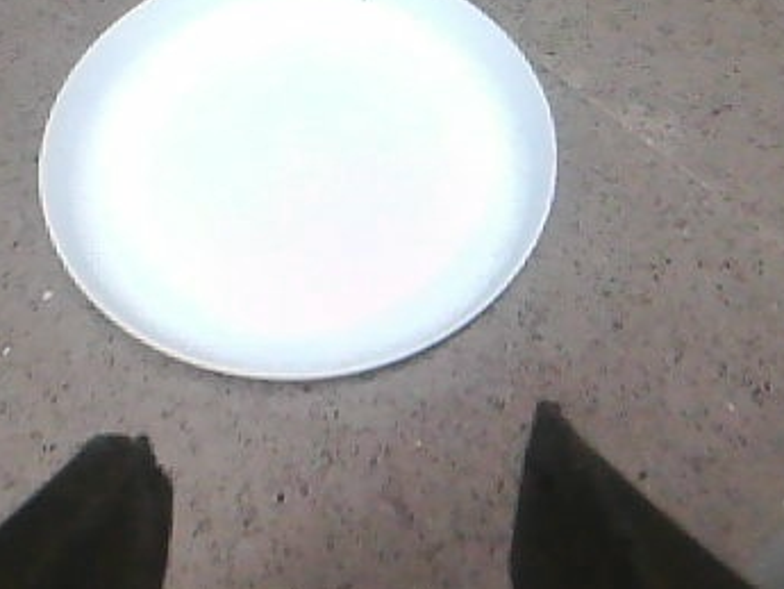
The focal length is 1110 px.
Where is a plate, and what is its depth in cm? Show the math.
Location: (298, 160)
Edge pixels: (39, 168), (555, 168)
Span in the image = 555 - 39 = 516 px
Actual span ≈ 18.2 cm
Depth = focal length * actual span / span in the image = 1110 * 18.2 / 516 = 39.2 cm
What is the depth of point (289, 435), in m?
0.364
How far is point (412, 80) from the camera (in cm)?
43.1
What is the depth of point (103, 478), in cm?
10.5
